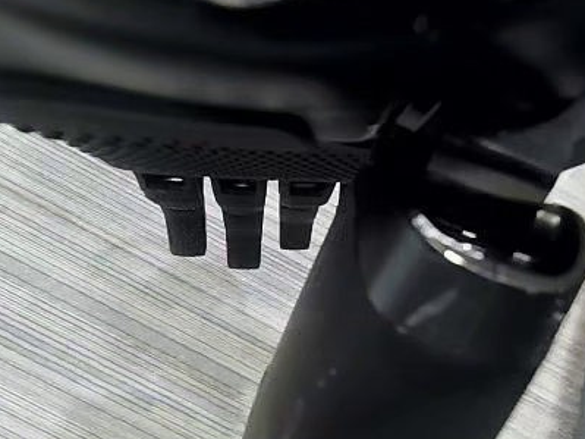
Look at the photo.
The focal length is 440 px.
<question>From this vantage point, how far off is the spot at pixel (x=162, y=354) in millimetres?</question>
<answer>560</answer>
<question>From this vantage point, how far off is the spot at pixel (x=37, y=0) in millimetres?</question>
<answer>47</answer>
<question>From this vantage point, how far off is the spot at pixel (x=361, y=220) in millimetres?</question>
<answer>64</answer>
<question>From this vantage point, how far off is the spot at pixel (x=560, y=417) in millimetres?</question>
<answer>647</answer>
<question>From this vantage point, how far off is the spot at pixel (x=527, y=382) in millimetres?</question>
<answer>57</answer>
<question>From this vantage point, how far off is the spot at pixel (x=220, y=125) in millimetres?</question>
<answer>62</answer>
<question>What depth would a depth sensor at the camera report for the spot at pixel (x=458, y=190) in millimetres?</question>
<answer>61</answer>
